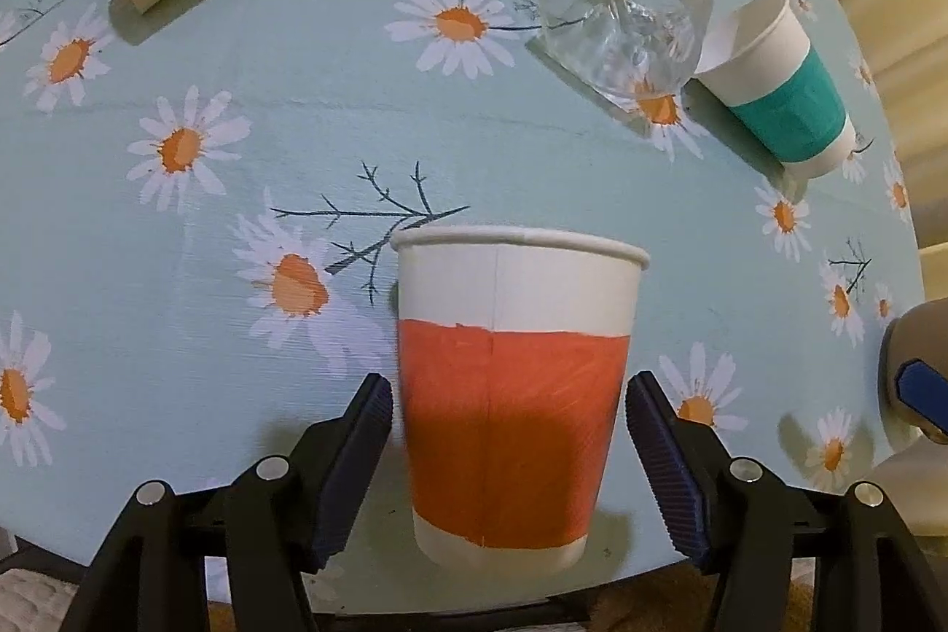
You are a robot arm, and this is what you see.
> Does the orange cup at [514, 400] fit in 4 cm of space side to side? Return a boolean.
false
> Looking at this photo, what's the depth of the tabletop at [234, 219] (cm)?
13.9 cm
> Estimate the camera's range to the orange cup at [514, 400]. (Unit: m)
0.096 m
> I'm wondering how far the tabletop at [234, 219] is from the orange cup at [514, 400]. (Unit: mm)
119 mm
